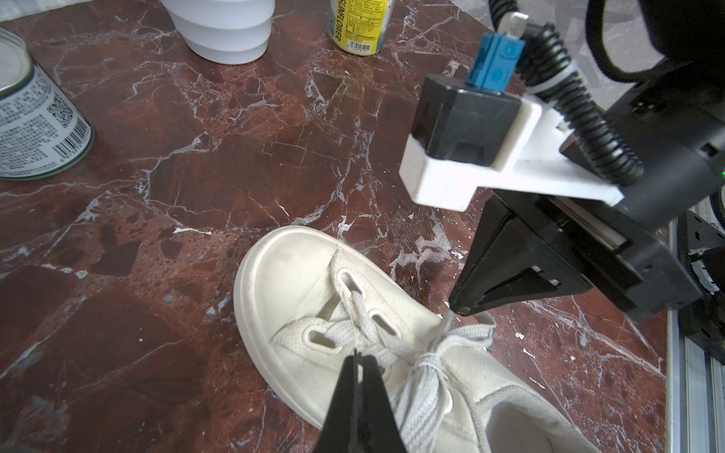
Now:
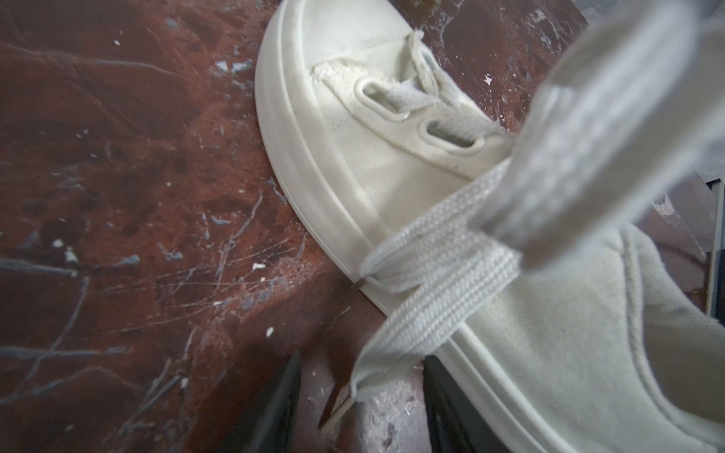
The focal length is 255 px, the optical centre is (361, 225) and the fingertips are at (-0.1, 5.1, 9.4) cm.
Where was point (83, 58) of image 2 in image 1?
[125, 367]
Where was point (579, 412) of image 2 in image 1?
out of view
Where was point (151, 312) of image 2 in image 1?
out of view
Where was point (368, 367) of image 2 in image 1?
out of view
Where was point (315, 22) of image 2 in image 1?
[265, 305]
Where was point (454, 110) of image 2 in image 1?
[369, 342]
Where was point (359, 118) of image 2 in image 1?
[311, 360]
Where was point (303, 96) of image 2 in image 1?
[271, 361]
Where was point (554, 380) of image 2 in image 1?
out of view
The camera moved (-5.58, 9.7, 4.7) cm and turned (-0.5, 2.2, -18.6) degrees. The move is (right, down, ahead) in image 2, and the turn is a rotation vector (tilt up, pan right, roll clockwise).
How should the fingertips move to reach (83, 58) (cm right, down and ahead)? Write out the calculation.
Same point in image 1: (125, 367)
Lens distortion: small, but non-square pixels can throw off triangulation
Depth by eye ≈ 10.9 cm
Right of the camera ≈ -11.9 cm
Down from the camera ≈ -6.7 cm
Offset = (right, down, depth) - fingertips = (-11.9, -6.7, 10.9) - (-0.1, 5.1, 9.4) = (-11.8, -11.8, 1.5) cm
Would closing now pinch that exact spot? no
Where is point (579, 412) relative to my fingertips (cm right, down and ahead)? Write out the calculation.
Same point in image 1: out of view, so can't triangulate
Depth by eye ≈ 8.1 cm
Right of the camera ≈ 6.9 cm
Down from the camera ≈ 5.6 cm
Offset = (right, down, depth) - fingertips = (6.9, 5.6, 8.1) - (-0.1, 5.1, 9.4) = (7.0, 0.5, -1.3) cm
Would closing now pinch that exact spot? no
